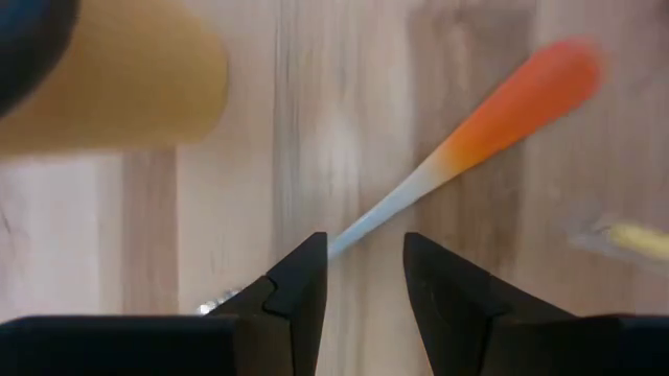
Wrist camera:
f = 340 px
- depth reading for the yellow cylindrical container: 89 millimeters
